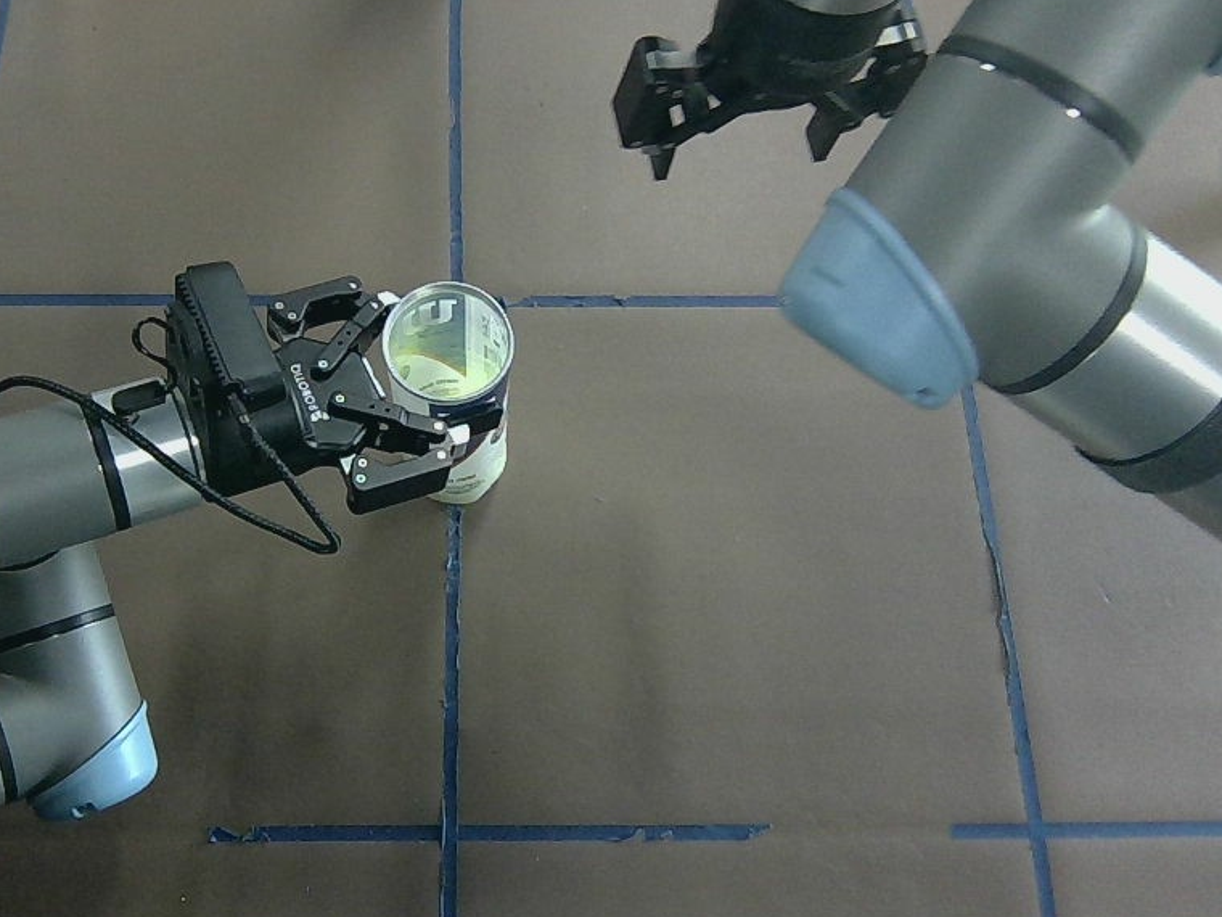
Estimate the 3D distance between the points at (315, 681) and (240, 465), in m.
0.247
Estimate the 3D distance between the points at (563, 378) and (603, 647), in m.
0.211
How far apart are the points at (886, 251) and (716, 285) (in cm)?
53.6
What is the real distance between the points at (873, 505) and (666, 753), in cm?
24.3
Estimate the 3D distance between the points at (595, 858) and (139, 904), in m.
0.302
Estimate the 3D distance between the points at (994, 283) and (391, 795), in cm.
54.4
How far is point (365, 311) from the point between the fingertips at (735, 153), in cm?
23.3
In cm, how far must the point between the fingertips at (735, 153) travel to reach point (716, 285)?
27.0
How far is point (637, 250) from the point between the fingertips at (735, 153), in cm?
27.6
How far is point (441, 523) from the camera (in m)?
0.829
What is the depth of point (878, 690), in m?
0.792
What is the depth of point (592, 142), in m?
0.950
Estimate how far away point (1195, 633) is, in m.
0.807
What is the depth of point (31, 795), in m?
0.641
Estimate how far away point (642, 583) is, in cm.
81.9
